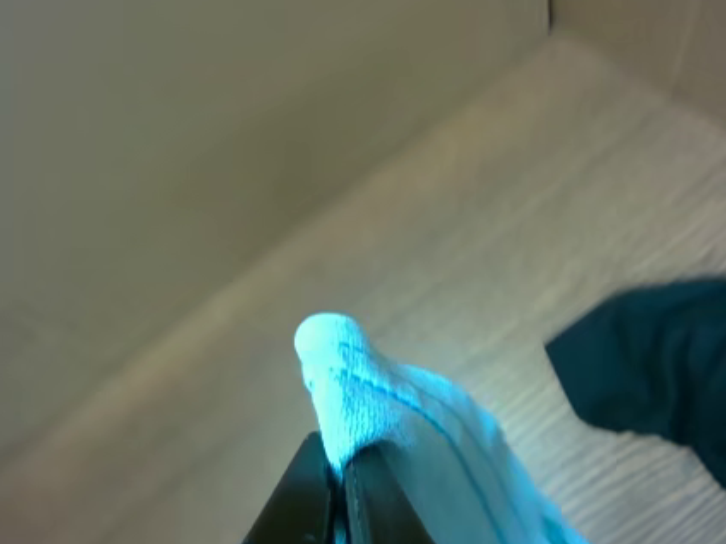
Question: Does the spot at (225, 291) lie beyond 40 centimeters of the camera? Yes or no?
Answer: yes

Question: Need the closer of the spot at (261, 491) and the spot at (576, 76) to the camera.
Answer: the spot at (261, 491)

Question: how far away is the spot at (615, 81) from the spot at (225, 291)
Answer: 50.7 centimeters

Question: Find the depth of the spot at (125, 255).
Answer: 54.2 centimeters

